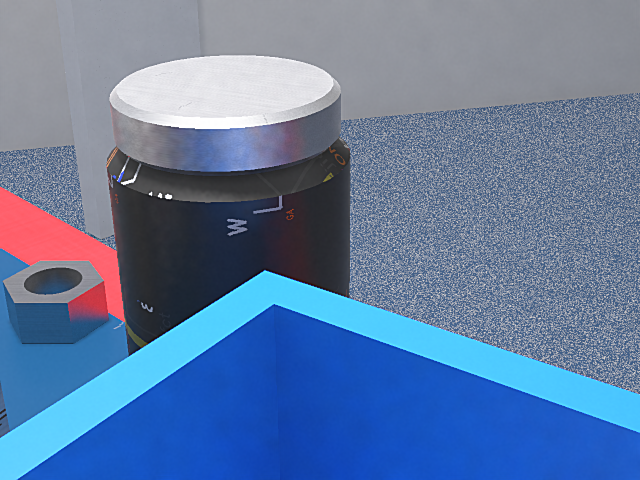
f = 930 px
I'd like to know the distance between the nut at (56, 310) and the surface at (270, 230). About 0.12 m.
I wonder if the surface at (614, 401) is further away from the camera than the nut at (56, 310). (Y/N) N.
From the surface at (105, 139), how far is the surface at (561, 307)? About 1.24 m.
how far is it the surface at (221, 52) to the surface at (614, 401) About 3.16 m.
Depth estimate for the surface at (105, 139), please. About 2.47 m.
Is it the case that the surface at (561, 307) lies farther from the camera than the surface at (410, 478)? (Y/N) Y.
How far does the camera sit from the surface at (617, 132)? About 3.31 m.
